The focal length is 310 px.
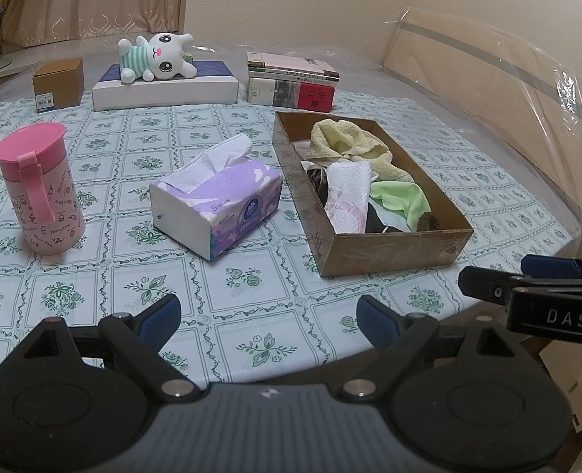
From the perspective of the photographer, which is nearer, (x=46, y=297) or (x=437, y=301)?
(x=46, y=297)

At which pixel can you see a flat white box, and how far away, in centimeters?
[165, 91], 62.2 centimeters

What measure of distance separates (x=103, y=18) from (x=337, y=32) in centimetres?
158.7

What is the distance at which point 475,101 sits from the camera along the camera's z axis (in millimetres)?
1179

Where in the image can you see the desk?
(236, 334)

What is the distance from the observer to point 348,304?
0.332m

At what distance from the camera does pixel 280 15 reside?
1.315 meters

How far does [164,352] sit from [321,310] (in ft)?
0.535

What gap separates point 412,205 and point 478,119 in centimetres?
115.1

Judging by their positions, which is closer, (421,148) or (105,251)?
(105,251)

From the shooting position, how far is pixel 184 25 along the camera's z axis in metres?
1.197

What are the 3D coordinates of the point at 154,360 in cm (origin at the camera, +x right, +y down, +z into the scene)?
(-3.3, 3.1, 6.7)

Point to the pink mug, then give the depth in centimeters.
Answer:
(42,201), 23.8 centimeters

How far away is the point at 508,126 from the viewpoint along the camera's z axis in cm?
104.6

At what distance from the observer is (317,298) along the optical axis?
1.086 feet

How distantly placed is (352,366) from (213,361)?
13.9 cm

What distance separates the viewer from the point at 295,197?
432 mm

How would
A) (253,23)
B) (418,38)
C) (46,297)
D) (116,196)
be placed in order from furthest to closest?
(418,38), (253,23), (116,196), (46,297)

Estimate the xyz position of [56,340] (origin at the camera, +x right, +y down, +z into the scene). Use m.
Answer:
(-0.070, 0.033, 0.070)

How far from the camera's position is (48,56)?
3.571 ft
